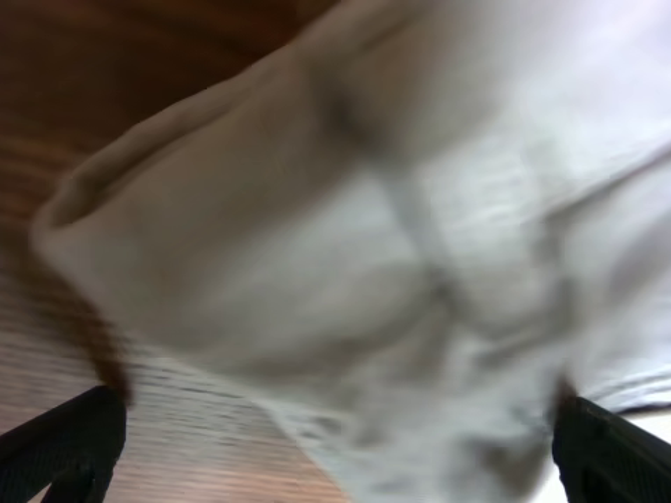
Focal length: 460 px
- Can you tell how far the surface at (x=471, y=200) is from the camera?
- It's about 3 in away.
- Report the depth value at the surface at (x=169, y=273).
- Roughly 3 in.
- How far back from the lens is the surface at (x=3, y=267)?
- It's about 3 in away.
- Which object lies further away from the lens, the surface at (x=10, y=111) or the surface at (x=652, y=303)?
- the surface at (x=652, y=303)
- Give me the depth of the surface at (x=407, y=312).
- Estimated at 4 in.
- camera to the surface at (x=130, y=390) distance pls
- About 4 in from the camera.
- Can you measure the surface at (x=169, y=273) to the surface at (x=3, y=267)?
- Around 1 in.
